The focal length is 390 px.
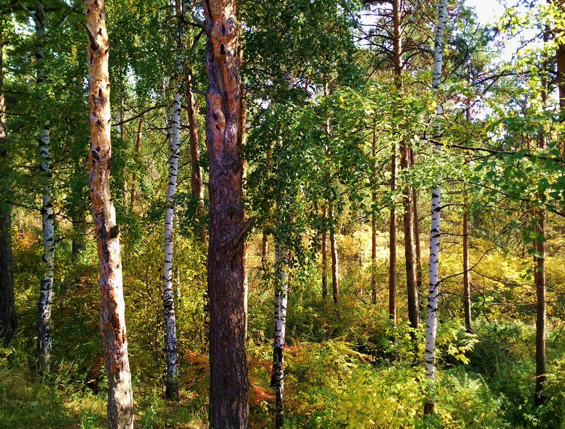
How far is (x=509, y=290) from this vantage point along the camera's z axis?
14.8 metres

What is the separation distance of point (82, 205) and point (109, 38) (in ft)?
11.1

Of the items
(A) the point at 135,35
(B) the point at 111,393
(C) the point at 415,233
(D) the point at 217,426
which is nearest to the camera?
(B) the point at 111,393

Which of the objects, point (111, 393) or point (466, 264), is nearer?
point (111, 393)

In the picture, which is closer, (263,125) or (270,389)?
(263,125)

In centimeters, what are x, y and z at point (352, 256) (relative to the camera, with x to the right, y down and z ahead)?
(342, 206, 1899)

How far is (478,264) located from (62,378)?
47.4 ft

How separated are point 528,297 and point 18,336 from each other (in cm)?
1616

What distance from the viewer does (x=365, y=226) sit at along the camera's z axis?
791 inches

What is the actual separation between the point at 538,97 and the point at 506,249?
7.41 feet

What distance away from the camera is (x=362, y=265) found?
18.2m

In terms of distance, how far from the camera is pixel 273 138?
18.5 ft

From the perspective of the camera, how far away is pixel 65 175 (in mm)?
9400

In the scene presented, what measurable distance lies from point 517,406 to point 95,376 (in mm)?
10249

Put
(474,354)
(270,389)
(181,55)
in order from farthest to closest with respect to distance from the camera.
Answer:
1. (474,354)
2. (270,389)
3. (181,55)

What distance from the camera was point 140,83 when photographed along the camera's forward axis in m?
8.01

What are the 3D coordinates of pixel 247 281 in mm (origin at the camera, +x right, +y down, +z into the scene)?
(-883, 1668, 9725)

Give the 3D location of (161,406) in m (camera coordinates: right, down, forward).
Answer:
(-2.26, 3.58, 7.23)

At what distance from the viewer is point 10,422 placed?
15.4 feet

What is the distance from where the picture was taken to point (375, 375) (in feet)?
22.3

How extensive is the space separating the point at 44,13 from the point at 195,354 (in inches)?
321

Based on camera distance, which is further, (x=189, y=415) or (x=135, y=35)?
(x=135, y=35)

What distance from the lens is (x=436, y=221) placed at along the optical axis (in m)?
5.81
